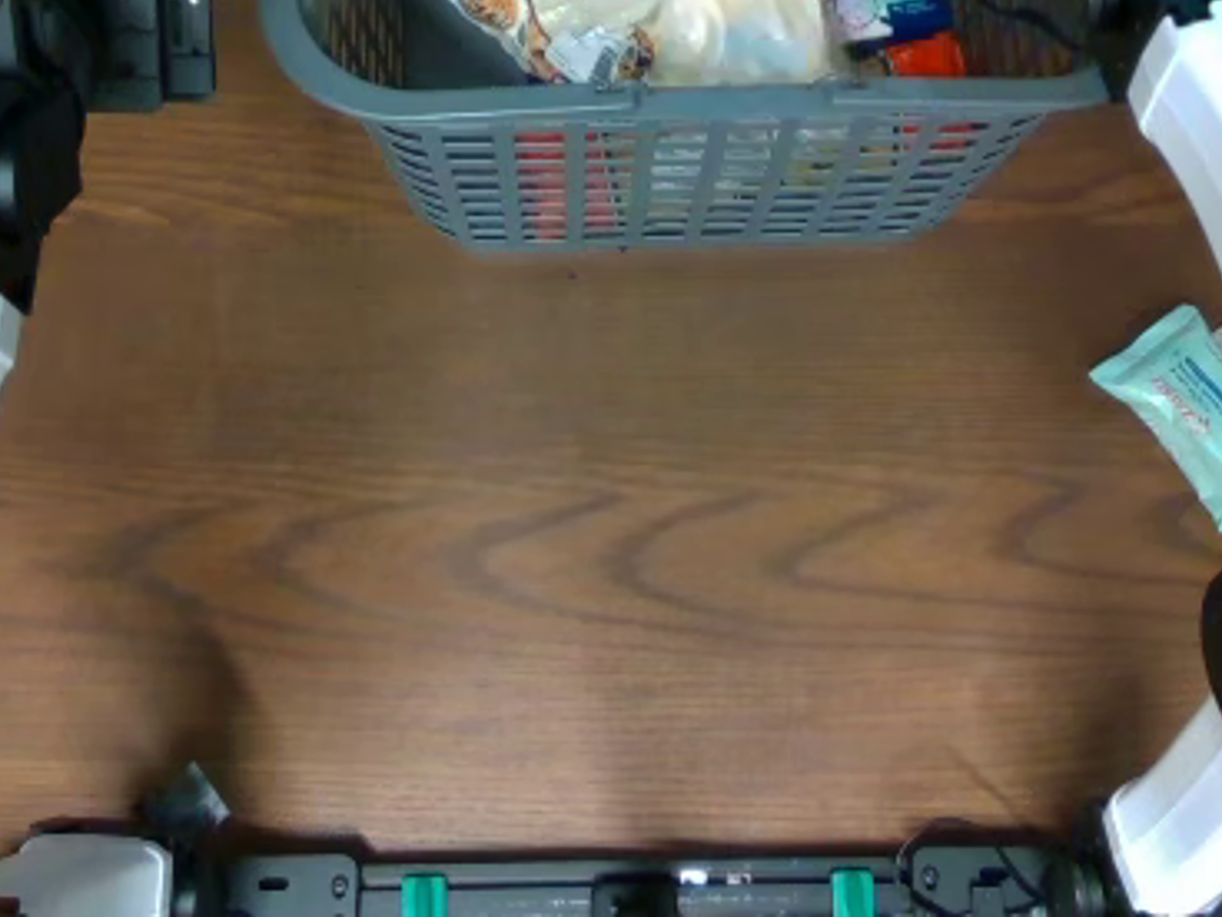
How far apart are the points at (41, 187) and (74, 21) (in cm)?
11.2
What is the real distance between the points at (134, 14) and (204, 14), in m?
0.034
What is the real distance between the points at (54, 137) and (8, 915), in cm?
24.5
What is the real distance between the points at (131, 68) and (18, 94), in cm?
15.9
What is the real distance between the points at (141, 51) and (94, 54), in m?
0.048
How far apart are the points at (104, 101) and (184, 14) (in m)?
0.048
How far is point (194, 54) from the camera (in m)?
0.622
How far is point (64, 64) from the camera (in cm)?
49.1
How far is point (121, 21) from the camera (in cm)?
59.0
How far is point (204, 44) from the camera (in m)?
0.621
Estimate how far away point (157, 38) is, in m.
0.596
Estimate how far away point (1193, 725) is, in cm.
60.2
